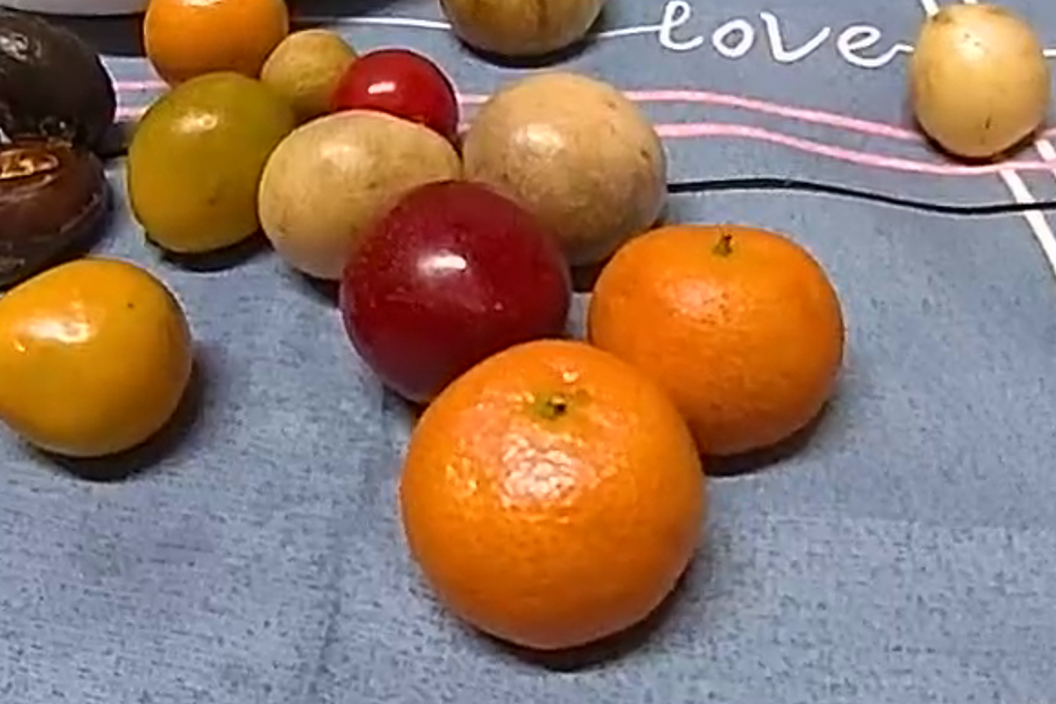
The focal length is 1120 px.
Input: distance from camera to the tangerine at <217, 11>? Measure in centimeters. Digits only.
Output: 27.2
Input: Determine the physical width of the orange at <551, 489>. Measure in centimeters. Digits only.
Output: 4.3
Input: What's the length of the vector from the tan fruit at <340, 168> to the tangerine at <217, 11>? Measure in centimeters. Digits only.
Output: 9.3
